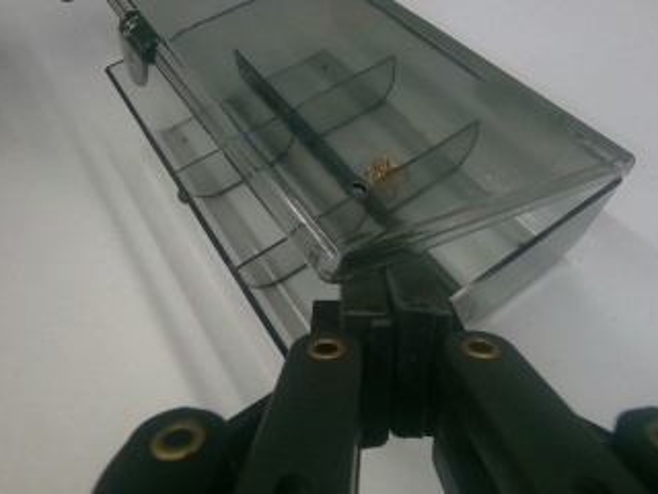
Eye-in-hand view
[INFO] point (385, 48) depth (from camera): 22.0 cm
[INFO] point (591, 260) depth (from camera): 18.0 cm
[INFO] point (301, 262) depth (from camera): 19.0 cm
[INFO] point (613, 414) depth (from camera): 14.9 cm
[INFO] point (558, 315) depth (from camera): 16.9 cm
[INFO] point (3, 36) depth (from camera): 30.9 cm
